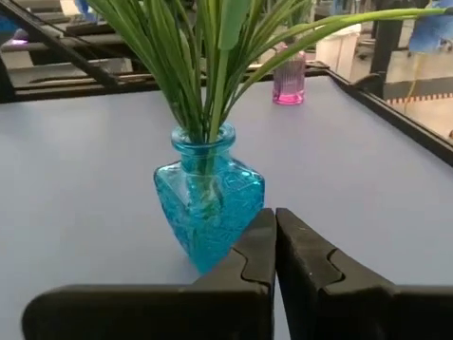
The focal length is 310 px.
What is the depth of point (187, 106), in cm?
19.4
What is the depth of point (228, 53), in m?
0.18
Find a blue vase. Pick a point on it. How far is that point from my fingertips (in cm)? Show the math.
Where the fingertips would meet: at (277, 222), depth ~ 10.9 cm
Blue vase: at (204, 203), depth ~ 22.2 cm
Ahead = object depth - fingertip depth = 22.2 - 10.9 = 11.3 cm
Right of the fingertips ~ -4.1 cm
Down from the fingertips ~ 0.6 cm
Distance = sqrt(ahead**2 + right**2 + down**2) = sqrt(11.3**2 + (-4.1)**2 + 0.6**2) = 12.0 cm
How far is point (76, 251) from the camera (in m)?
0.30
